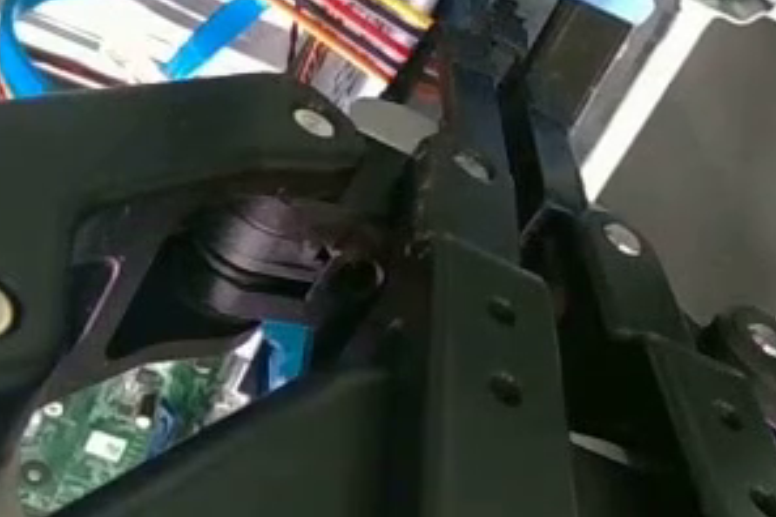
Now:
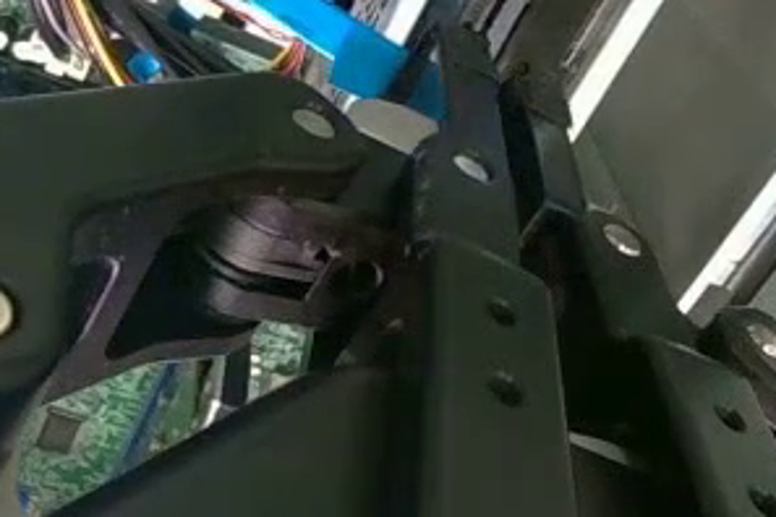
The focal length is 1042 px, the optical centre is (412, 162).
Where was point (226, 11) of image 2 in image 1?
hidden
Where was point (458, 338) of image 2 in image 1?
on the gripper
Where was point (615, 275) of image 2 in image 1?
on the gripper
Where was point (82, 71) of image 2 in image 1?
hidden
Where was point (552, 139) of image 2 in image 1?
on the gripper
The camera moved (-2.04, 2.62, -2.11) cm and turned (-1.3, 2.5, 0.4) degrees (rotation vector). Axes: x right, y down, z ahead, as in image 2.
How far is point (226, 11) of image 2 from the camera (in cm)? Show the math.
In image 1: hidden, so can't triangulate
Depth ≈ 30.8 cm
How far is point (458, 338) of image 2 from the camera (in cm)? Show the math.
In image 1: it moves with the camera, so can't triangulate
Depth ≈ 8.5 cm
